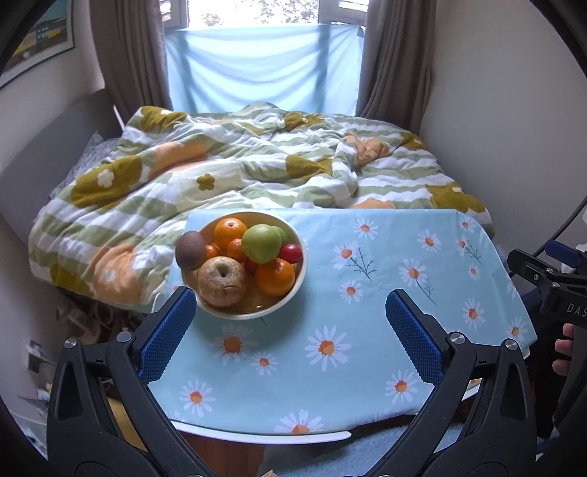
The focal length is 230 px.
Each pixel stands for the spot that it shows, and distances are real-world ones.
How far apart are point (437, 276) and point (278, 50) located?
1.472 m

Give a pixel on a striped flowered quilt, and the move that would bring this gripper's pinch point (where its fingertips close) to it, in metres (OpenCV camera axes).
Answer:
(257, 165), offset (-0.126, -0.249, 0.671)

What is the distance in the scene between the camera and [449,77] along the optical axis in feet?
2.691

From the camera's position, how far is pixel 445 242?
0.405 metres

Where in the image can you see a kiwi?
(190,250)

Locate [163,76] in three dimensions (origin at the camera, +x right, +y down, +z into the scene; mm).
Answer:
(-790, -912, 1004)

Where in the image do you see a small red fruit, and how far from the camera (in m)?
(292, 253), 0.333 m

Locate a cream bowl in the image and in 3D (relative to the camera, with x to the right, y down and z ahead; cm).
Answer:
(258,305), at (-4.9, 11.8, 31.3)

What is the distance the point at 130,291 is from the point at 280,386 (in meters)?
0.537

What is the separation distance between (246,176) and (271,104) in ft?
2.405

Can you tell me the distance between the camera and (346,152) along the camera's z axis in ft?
2.766

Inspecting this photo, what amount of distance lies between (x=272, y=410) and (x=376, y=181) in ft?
2.706

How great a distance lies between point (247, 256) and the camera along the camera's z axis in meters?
0.322

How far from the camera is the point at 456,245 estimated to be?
0.399 m

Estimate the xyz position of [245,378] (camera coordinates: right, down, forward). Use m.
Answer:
(-0.061, 0.206, 0.246)

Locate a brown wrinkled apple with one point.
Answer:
(221,281)

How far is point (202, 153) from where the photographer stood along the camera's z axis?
33.40 inches

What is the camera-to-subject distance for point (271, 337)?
0.289 m

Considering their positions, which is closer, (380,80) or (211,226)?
(211,226)

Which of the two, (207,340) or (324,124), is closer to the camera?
(207,340)

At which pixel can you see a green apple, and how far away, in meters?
(261, 243), 0.293 meters

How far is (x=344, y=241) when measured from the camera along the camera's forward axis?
1.328 ft

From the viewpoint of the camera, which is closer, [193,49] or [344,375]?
[344,375]
